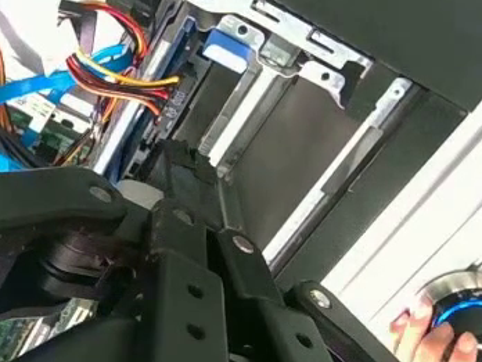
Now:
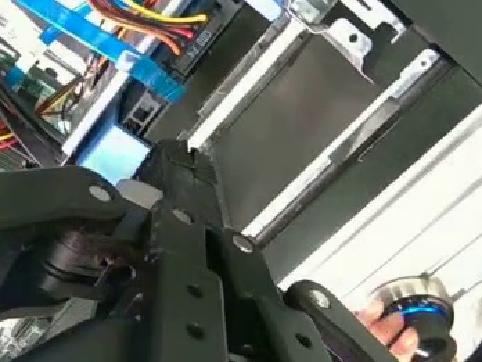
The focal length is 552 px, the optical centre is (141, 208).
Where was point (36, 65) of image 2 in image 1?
[52, 119]
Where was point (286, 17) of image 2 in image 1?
[257, 66]
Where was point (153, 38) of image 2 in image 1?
[136, 102]
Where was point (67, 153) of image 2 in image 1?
hidden
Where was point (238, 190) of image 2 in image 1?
[256, 217]
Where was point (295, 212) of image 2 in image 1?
[297, 246]
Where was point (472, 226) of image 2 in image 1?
out of view
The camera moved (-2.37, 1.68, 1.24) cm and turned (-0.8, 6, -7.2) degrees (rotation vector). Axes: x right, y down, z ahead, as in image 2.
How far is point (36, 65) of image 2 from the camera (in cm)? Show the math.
In image 1: (52, 119)
Lens distortion: small
With the camera's turn undone = (52, 119) rotated by (0.8, -6, 7.2) degrees = (4, 95)
Parallax in x = 4 − 36 = -32 px
Pixels from centre = 4 − 141 = -137 px
Depth = (focal length × move right − pixels from centre × move ahead) ÷ parallax = (552 × (-2.37) − (-137) × 1.24) ÷ (-32) = (-1308.24 − (-169.88)) ÷ (-32) = -1138.36 ÷ (-32) = 35.6 cm
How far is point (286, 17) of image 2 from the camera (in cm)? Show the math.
In image 1: (257, 66)
Lens distortion: small
With the camera's turn undone = (257, 66) rotated by (0.8, -6, 7.2) degrees = (215, 72)
Parallax in x = 215 − 286 = -71 px
Pixels from centre = 215 − 141 = 74 px
Depth = (focal length × move right − pixels from centre × move ahead) ÷ parallax = (552 × (-2.37) − 74 × 1.24) ÷ (-71) = (-1308.24 − 91.76) ÷ (-71) = -1400 ÷ (-71) = 19.7 cm
